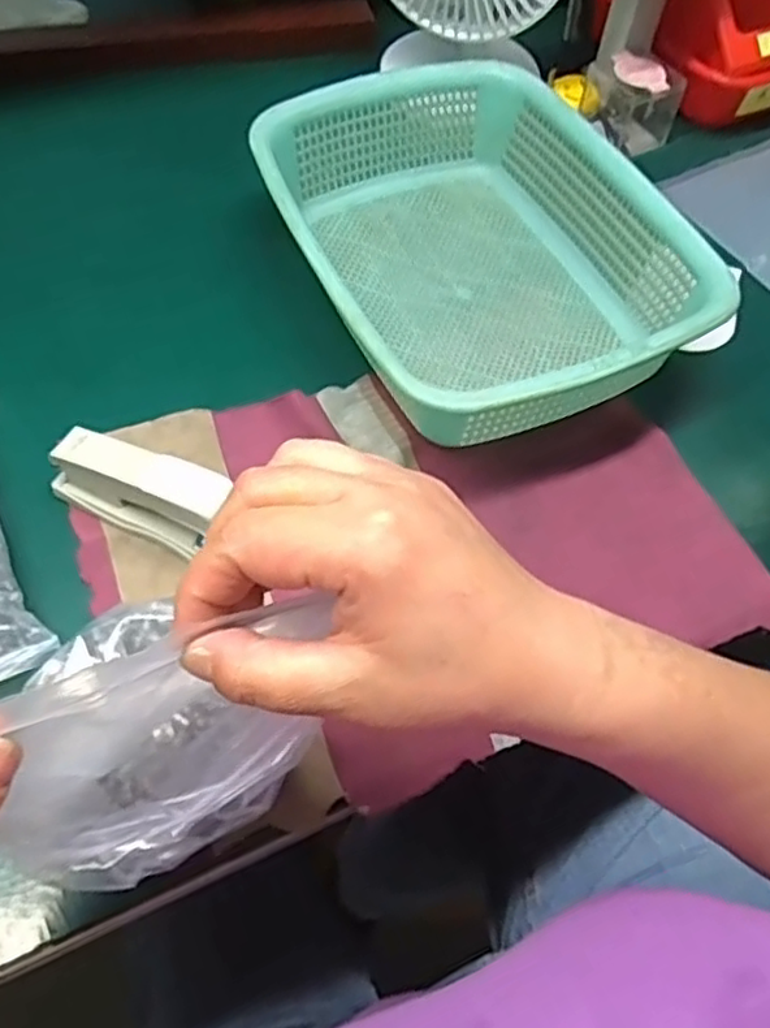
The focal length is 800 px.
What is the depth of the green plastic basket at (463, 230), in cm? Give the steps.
Edge pixels: (371, 73), (574, 416)
Actual size ≈ 26.2 cm
Size in the image = √((574 - 371)² + (416 - 73)²) = 399 px
Distance = focal length × actual size / size in the image = 800 × 26.2 / 399 = 52.5 cm
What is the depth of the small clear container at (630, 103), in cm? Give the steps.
Edge pixels: (629, 52), (630, 157)
Actual size ≈ 8.6 cm
Size in the image = √((630 - 629)² + (157 - 52)²) = 105 px
Distance = focal length × actual size / size in the image = 800 × 8.6 / 105 = 65.5 cm
